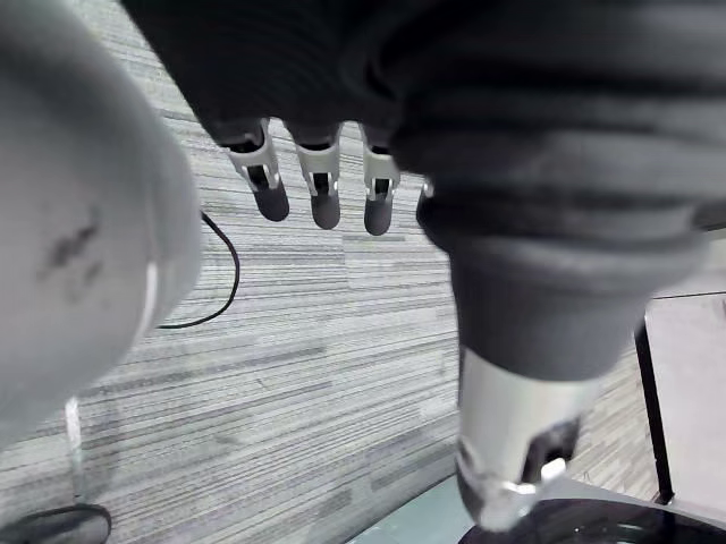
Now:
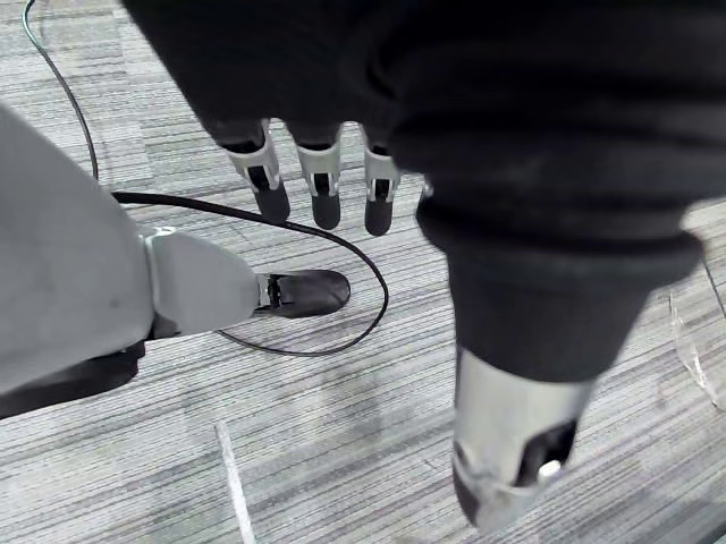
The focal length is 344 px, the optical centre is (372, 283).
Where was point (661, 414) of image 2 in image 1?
[442, 378]
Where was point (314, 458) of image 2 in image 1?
[155, 360]
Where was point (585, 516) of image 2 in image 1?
[375, 442]
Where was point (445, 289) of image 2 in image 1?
[305, 252]
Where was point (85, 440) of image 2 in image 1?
out of view
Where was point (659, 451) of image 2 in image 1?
[436, 404]
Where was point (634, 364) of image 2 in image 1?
[431, 340]
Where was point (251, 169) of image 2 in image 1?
on the gripper
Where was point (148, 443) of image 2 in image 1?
out of view
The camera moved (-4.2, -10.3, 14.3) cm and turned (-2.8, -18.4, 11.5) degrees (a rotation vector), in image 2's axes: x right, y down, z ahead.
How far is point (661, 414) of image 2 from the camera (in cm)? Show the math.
In image 1: (442, 378)
Lens distortion: small
Corrected for the turn = (442, 378) rotated by (2.8, 18.4, -11.5) degrees = (587, 342)
Disparity in x = 587 - 661 = -74 px
Pixels from centre = 587 - 372 = 215 px
Depth = (focal length * move right - pixels from centre * move ahead) / disparity = (344 * (-4.2) - 215 * 14.3) / (-74) = (-1444.8 - 3074.5) / (-74) = -4519.3 / (-74) = 61.1 cm
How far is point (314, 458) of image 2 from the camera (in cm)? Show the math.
In image 1: (155, 360)
Lens distortion: small
Corrected for the turn = (155, 360) rotated by (2.8, 18.4, -11.5) degrees = (303, 360)
Disparity in y = 360 - 458 = -98 px
Pixels from centre = 360 - 283 = 77 px
Depth = (focal length * move down - pixels from centre * move ahead) / disparity = (344 * (-10.3) - 77 * 14.3) / (-98) = (-3543.2 - 1101.1) / (-98) = -4644.3 / (-98) = 47.4 cm
